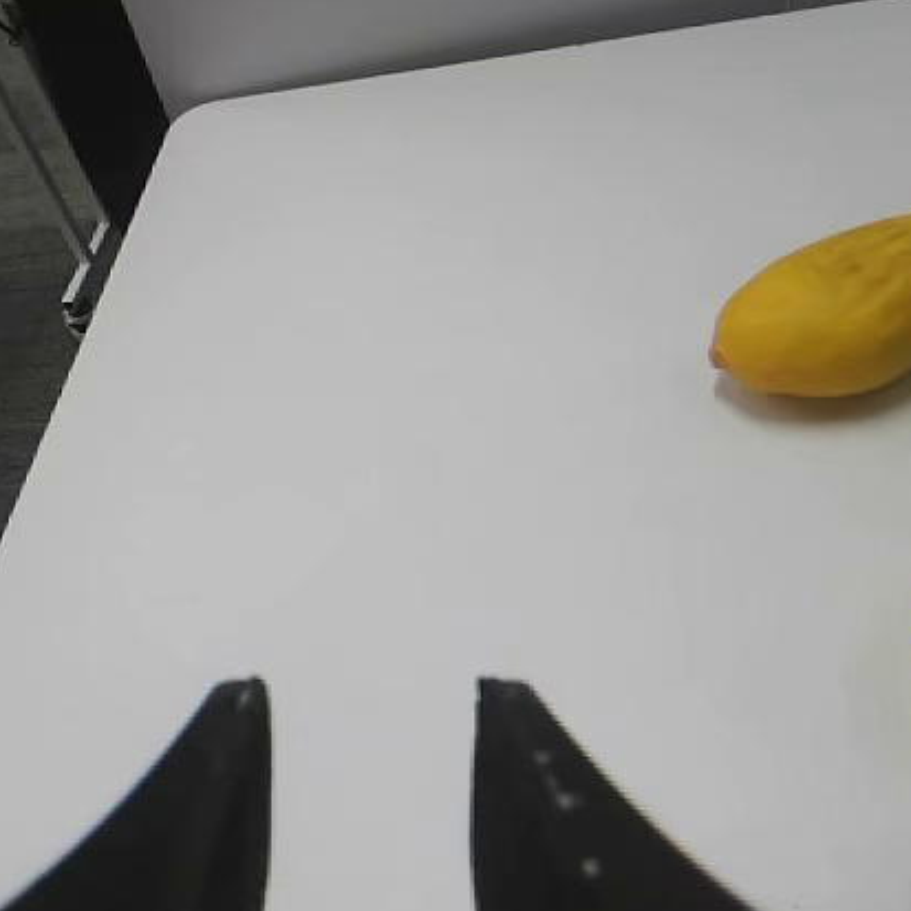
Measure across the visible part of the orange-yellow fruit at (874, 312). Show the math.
Physical size ≈ 5.4 cm
Endpoints: (841, 234), (901, 376)
Size in pixels = √((901 - 841)² + (376 - 234)²) = 154 px
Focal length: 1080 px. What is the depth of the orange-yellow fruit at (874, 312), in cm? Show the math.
Depth = focal length × physical size / size in pixels = 1080 × 5.4 / 154 = 37.9 cm
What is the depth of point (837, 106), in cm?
50.1
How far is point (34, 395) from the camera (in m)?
1.603
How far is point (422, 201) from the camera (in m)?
0.522
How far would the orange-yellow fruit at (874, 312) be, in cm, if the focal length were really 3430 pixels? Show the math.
Depth = focal length × physical size / size in pixels = 3430 × 5.4 / 154 = 120.3 cm
